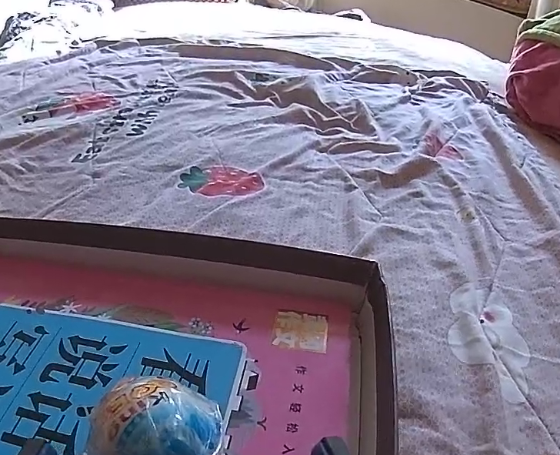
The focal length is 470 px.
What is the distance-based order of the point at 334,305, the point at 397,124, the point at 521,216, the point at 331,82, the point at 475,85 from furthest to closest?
1. the point at 475,85
2. the point at 331,82
3. the point at 397,124
4. the point at 521,216
5. the point at 334,305

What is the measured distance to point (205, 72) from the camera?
2.192 ft

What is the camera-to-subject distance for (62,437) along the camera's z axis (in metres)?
0.185

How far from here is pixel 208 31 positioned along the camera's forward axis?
1.010 m

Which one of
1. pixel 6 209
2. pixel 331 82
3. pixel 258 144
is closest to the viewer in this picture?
pixel 6 209

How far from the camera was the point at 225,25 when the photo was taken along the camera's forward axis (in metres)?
1.093

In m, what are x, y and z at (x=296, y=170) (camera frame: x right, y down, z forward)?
(0.017, -0.055, 0.456)

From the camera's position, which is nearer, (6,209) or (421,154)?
(6,209)

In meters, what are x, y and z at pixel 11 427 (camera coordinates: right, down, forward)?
(-0.127, 0.093, 0.184)

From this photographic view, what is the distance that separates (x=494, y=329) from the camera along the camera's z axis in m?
0.296

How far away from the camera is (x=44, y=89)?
0.607 metres

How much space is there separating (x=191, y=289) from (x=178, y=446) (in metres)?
0.159

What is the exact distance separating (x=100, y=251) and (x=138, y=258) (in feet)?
0.092

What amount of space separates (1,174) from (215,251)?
0.852 feet

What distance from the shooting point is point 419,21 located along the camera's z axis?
2.508 m

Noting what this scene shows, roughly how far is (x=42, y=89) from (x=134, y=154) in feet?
0.918

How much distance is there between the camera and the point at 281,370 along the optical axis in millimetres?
240

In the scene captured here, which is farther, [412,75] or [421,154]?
[412,75]

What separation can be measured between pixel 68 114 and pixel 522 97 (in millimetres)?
744

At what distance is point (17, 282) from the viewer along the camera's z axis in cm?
28.2

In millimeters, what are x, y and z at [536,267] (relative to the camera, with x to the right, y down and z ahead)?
(223, 23, 365)

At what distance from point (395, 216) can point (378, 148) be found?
0.451 ft

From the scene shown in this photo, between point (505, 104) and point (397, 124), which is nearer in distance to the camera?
point (397, 124)
